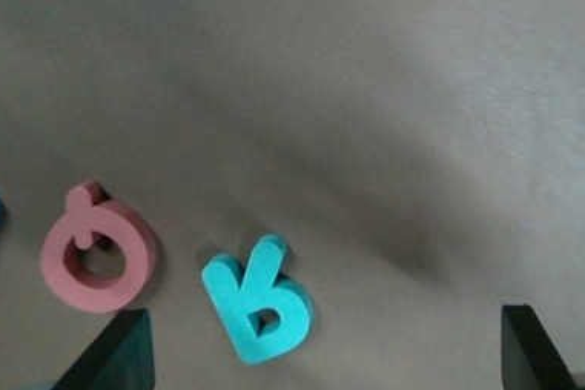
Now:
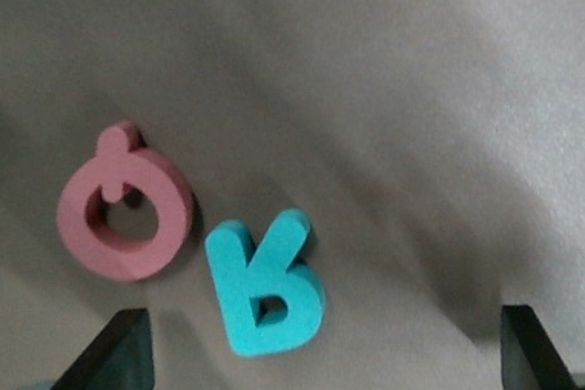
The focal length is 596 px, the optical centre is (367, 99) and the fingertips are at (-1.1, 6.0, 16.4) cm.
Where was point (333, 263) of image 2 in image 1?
[311, 270]
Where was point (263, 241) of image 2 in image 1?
[248, 266]
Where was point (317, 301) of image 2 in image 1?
[303, 307]
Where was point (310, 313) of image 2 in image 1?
[300, 318]
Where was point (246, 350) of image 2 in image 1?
[252, 358]
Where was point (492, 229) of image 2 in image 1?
[437, 218]
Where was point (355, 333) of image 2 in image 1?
[342, 328]
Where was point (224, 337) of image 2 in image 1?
[234, 351]
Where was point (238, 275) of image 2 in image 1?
[233, 297]
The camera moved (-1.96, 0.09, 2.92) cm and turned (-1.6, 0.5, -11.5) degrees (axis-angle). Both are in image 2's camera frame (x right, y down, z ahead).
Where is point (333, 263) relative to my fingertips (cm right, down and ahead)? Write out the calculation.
Match in image 1: (311, 270)
Lens distortion: small
With the camera's turn undone = (311, 270) rotated by (1.6, -0.5, 11.5) degrees = (275, 237)
Parallax in x = 275 − 333 = -58 px
Pixels from centre = 275 − 367 = -92 px
Depth = (focal length × move right − pixels from centre × move ahead) ÷ parallax = (596 × (-1.96) − (-92) × 2.92) ÷ (-58) = (-1168.16 − (-268.64)) ÷ (-58) = -899.52 ÷ (-58) = 15.5 cm
Right of the camera = (x − centre x) × depth ÷ focal length = (333 − 367) × 15.5 ÷ 596 = -0.9 cm
Down from the camera = (y − centre y) × depth ÷ focal length = (263 − 99) × 15.5 ÷ 596 = 4.3 cm
Offset = (right, down, depth) − fingertips = (-0.9, 4.3, 15.5) − (-1.1, 6.0, 16.4) = (0.2, -1.7, -0.9) cm
Between the fingers? maybe
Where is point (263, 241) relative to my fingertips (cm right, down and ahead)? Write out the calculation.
Match in image 1: (248, 266)
Lens distortion: small
With the camera's turn undone = (248, 266) rotated by (1.6, -0.5, 11.5) degrees = (214, 221)
Parallax in x = 214 − 263 = -49 px
Pixels from centre = 214 − 367 = -153 px
Depth = (focal length × move right − pixels from centre × move ahead) ÷ parallax = (596 × (-1.96) − (-153) × 2.92) ÷ (-49) = (-1168.16 − (-446.76)) ÷ (-49) = -721.4 ÷ (-49) = 14.7 cm
Right of the camera = (x − centre x) × depth ÷ focal length = (263 − 367) × 14.7 ÷ 596 = -2.6 cm
Down from the camera = (y − centre y) × depth ÷ focal length = (241 − 99) × 14.7 ÷ 596 = 3.5 cm
Offset = (right, down, depth) − fingertips = (-2.6, 3.5, 14.7) − (-1.1, 6.0, 16.4) = (-1.5, -2.5, -1.7) cm
Between the fingers? no
